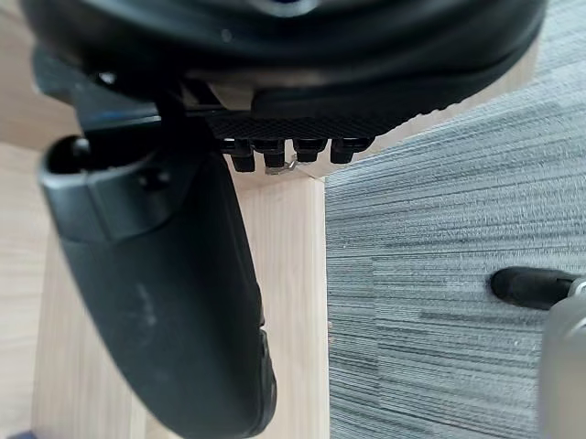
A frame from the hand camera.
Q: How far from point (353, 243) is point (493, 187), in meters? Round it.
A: Approximately 0.31 meters.
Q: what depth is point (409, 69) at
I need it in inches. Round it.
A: Approximately 2 inches.
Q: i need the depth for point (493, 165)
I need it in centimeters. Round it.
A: Approximately 54 centimeters.
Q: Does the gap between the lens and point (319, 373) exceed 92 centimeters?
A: No.
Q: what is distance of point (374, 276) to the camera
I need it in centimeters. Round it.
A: Approximately 65 centimeters.
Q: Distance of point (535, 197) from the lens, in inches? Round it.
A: Approximately 20 inches.
